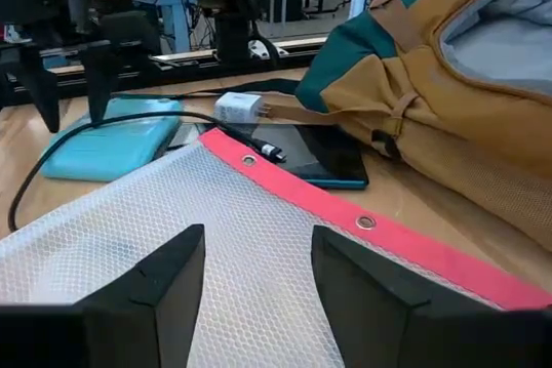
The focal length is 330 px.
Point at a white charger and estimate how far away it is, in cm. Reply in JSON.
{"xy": [238, 105], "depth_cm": 37.1}
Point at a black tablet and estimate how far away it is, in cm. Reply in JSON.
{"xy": [313, 153], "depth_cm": 31.7}
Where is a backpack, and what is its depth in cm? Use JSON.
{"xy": [457, 91], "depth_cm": 24.1}
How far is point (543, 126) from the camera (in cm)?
19.2
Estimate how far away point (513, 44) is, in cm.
32.5
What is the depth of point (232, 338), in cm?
17.7
